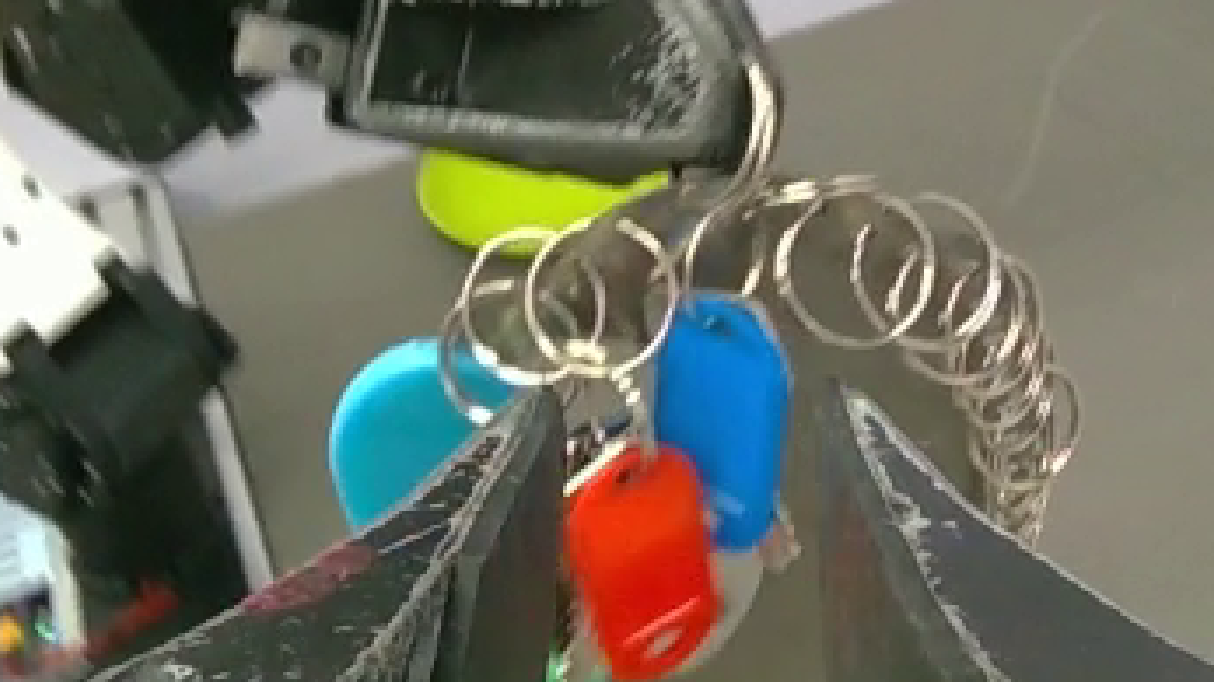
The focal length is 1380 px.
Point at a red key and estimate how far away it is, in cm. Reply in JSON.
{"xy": [634, 533], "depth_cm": 18.2}
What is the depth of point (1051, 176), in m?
0.800
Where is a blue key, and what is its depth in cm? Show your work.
Position in the image: (718, 365)
Endpoints: (722, 295), (722, 547)
Apparent size = 547 − 295 = 252 px
Physical size ≈ 3.5 cm
Distance from the camera = focal length × physical size ÷ apparent size = 1380 × 3.5 ÷ 252 = 19.2 cm
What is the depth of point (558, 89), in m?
0.214
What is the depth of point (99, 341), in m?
0.526
